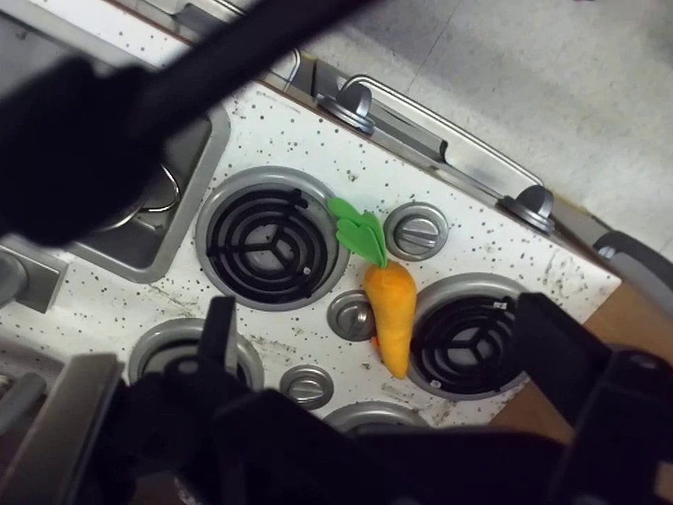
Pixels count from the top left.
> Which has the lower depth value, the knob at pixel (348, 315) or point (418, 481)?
Point (418, 481)
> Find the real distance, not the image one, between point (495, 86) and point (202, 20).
66.3 centimetres
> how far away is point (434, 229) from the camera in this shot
42.6 centimetres
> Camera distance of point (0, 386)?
48.7 centimetres
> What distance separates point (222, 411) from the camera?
8.9 centimetres
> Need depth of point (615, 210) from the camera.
103.3 centimetres
